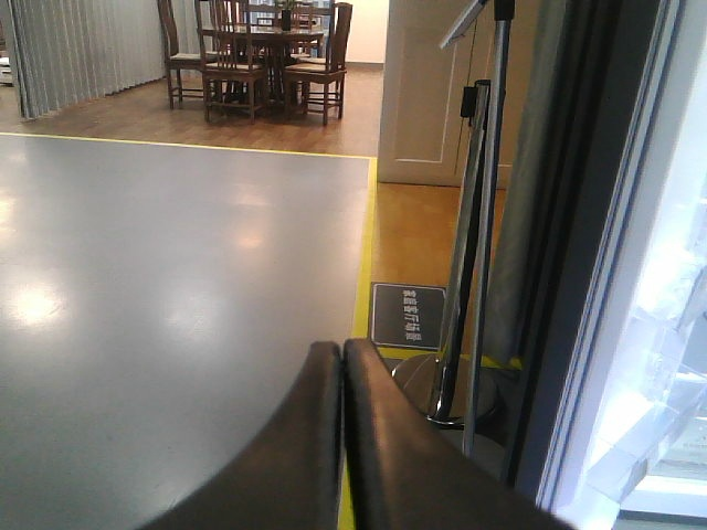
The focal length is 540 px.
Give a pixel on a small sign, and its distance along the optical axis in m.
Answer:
(405,316), 1.938 m

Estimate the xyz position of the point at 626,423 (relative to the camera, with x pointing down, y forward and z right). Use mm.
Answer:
(279, 837, 435)

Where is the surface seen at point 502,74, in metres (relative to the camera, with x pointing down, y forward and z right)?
(-0.286, 0.945, 0.278)

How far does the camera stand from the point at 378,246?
249.7 centimetres

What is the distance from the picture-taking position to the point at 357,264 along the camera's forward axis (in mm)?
2315

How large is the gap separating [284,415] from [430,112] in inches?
131.68

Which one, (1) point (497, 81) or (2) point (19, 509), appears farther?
(2) point (19, 509)

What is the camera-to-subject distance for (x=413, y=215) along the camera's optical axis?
2.887 metres

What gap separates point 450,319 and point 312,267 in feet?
3.127

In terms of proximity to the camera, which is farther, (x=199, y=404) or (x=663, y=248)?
(x=199, y=404)

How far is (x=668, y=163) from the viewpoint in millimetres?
567

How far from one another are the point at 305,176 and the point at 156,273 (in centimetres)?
149.0

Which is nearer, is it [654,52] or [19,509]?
[654,52]

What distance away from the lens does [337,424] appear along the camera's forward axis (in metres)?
0.089

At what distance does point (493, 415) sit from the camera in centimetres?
144.6

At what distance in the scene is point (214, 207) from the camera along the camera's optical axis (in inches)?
114.12

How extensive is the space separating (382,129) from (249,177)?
2.888ft

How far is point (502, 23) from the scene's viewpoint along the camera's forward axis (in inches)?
35.14
